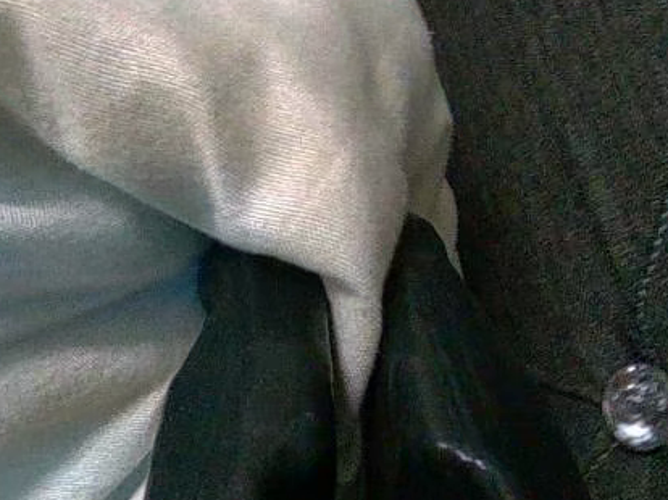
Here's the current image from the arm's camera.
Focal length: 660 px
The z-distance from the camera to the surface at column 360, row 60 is 0.07 m.
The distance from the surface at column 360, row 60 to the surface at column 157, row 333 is 0.04 m.
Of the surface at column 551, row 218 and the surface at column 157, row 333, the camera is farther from the surface at column 551, row 218.
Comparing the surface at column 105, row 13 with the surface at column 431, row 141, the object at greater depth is the surface at column 431, row 141.
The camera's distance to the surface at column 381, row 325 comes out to 0.07 m.
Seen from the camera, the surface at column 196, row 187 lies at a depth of 0.07 m.
